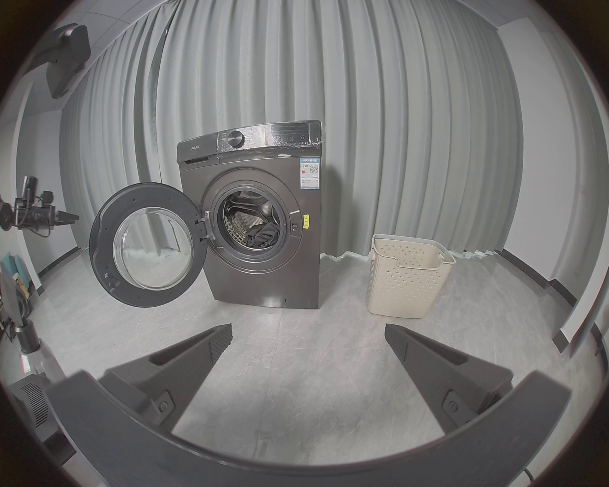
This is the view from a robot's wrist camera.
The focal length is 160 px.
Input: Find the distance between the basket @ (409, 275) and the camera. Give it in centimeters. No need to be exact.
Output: 64 centimeters
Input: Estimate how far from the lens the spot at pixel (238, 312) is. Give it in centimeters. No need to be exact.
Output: 82 centimeters
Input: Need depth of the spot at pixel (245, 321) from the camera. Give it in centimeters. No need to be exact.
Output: 77 centimeters
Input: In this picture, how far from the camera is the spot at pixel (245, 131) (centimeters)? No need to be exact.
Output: 50 centimeters
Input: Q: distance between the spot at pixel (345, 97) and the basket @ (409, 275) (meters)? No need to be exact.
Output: 1.10 meters
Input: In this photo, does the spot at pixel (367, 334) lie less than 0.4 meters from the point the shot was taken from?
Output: nope
